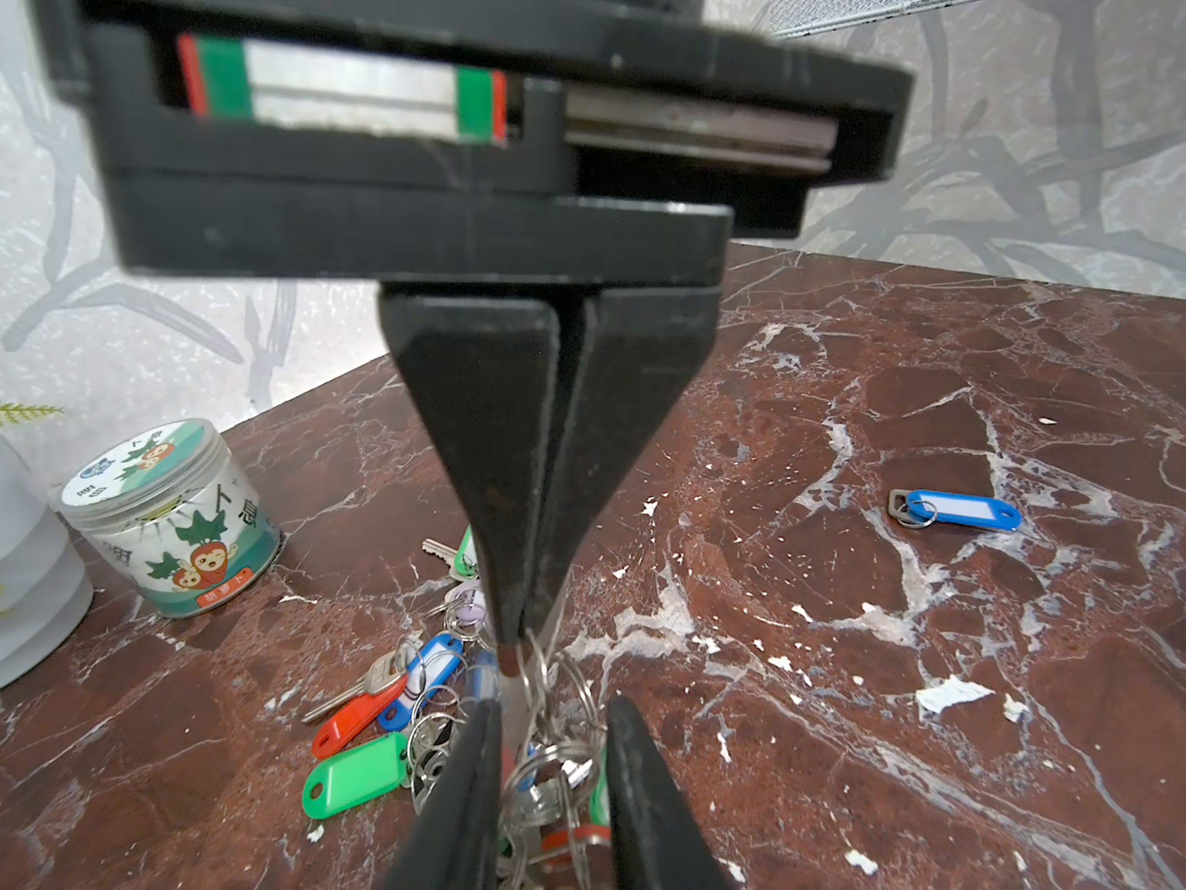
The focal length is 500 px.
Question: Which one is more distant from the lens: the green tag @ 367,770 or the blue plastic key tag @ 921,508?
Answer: The blue plastic key tag.

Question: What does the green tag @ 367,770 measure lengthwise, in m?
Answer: 0.046 m.

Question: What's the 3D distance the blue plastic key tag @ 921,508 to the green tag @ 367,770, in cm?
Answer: 29.7 cm.

